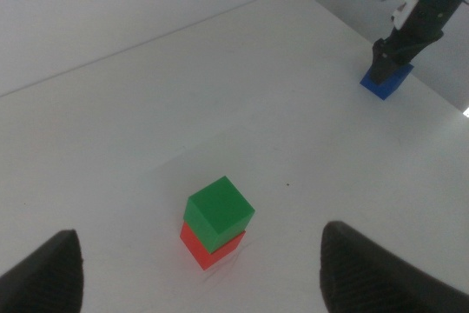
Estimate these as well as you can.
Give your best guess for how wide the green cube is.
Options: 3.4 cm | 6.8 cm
6.8 cm
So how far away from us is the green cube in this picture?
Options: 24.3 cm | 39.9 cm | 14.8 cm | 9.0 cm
39.9 cm
